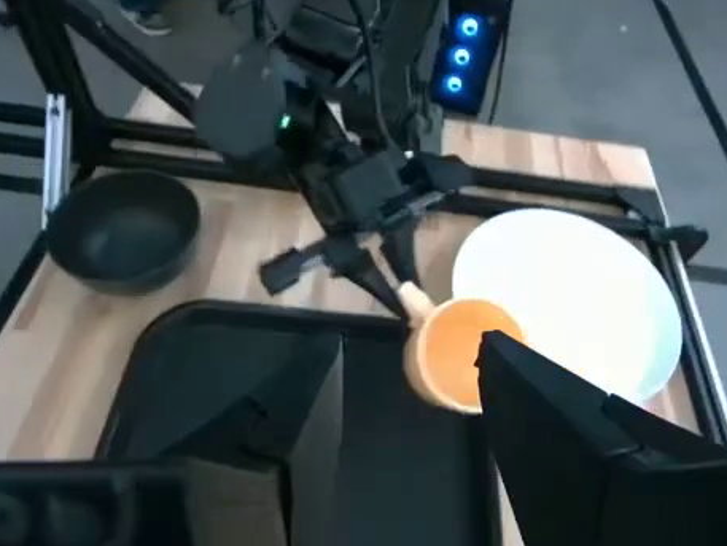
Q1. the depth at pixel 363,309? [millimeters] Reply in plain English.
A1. The distance from the camera to pixel 363,309 is 576 millimeters.

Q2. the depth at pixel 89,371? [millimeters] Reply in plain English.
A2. The distance from the camera to pixel 89,371 is 512 millimeters.

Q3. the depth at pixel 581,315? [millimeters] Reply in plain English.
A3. The distance from the camera to pixel 581,315 is 596 millimeters.

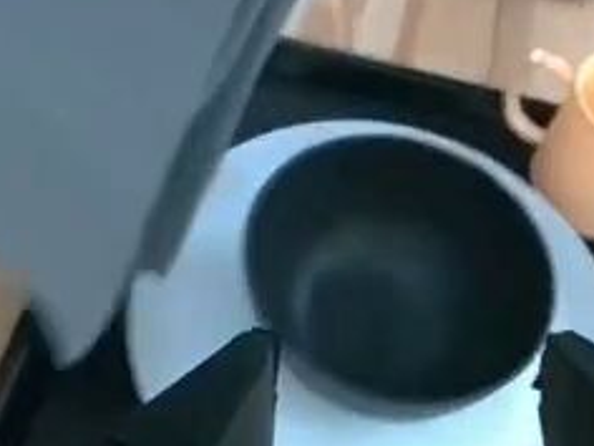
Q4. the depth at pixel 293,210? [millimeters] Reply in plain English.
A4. The distance from the camera to pixel 293,210 is 415 millimeters.

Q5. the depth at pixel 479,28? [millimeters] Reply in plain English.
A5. The distance from the camera to pixel 479,28 is 618 millimeters.

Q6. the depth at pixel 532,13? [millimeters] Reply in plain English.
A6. The distance from the camera to pixel 532,13 is 639 millimeters.

